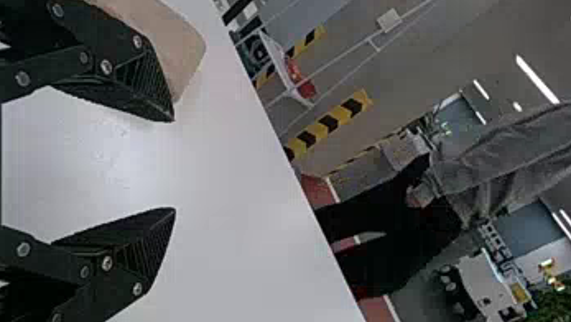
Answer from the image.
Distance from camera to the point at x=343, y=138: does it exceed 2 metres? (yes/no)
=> yes
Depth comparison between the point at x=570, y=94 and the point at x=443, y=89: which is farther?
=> the point at x=570, y=94
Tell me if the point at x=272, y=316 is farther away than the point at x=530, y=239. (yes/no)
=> no
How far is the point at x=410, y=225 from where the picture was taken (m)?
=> about 1.48 metres
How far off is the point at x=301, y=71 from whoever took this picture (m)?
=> about 2.56 metres
